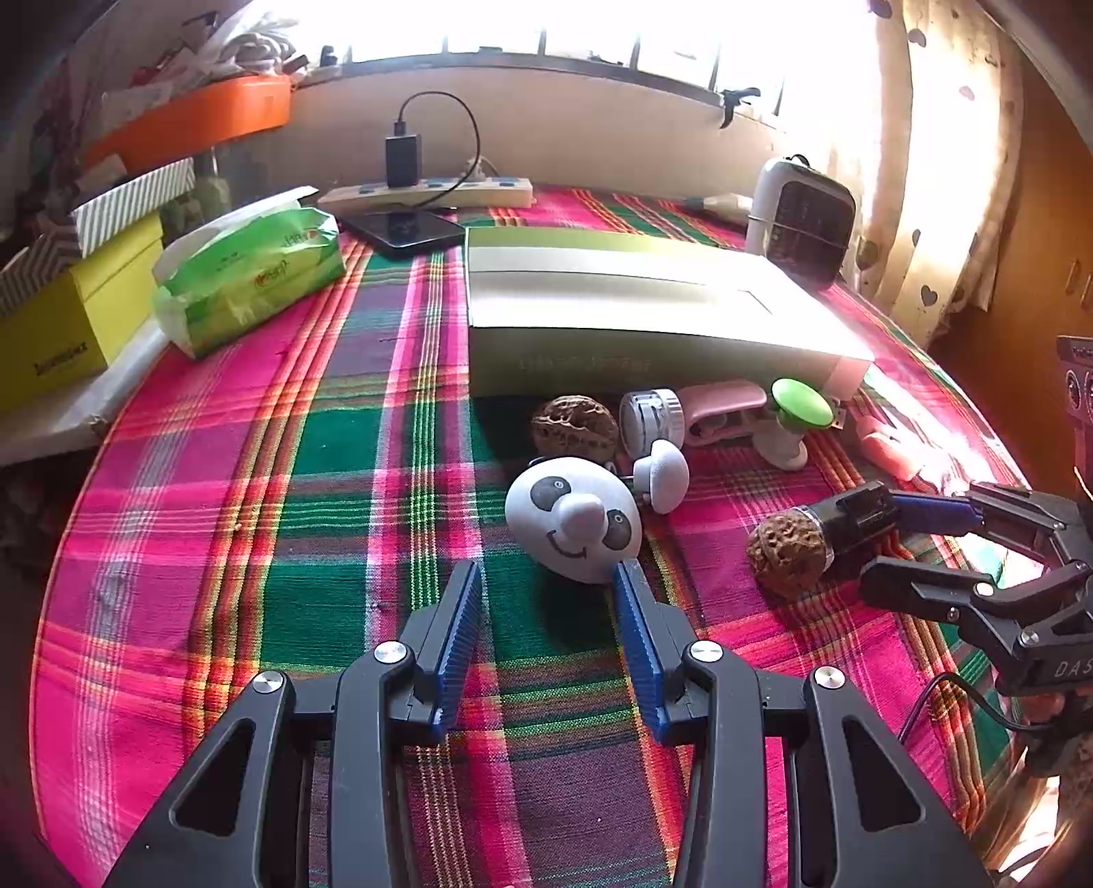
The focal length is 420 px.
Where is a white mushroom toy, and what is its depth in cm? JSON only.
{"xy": [665, 471], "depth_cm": 13.8}
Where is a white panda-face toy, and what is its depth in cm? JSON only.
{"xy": [573, 518], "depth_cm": 12.1}
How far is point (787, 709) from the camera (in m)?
0.062
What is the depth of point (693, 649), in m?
0.076
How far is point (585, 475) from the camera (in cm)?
13.0
